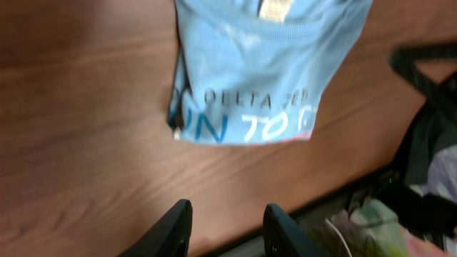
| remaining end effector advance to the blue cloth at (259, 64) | 17 centimeters. |
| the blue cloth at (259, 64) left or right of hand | Right. |
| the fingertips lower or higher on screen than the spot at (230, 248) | Higher. |
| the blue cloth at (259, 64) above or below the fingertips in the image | Above. |
